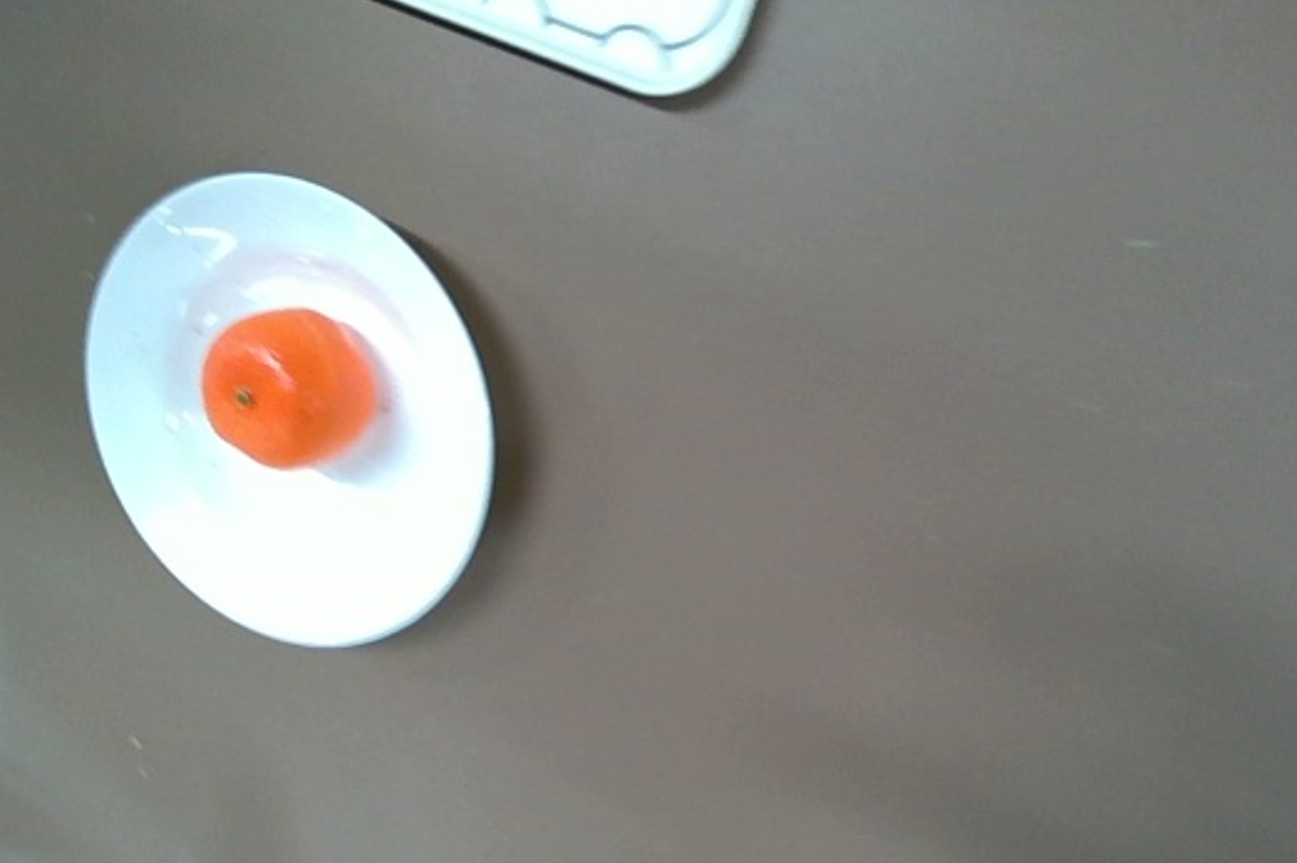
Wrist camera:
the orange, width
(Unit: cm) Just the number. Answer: 7.5
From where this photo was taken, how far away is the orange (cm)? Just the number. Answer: 42.1
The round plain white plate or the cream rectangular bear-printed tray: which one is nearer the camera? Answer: cream rectangular bear-printed tray
